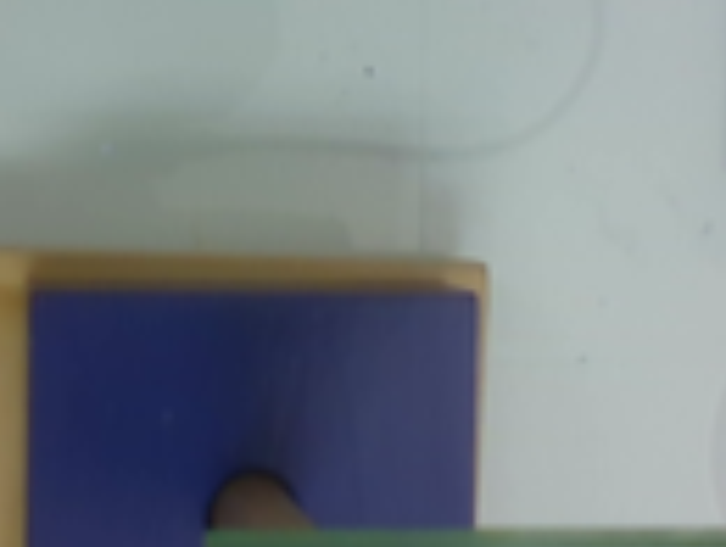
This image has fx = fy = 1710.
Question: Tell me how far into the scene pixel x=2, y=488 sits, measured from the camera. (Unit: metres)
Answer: I'd say 0.307 m.

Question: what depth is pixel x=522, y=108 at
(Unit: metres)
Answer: Maybe 0.343 m.

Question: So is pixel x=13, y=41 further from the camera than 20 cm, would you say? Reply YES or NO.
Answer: YES.

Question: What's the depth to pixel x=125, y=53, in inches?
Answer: That's 12.8 in.

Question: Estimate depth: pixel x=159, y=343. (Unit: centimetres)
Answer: 29.5 cm, roughly.

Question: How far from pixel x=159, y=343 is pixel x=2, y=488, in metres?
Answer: Around 0.042 m.

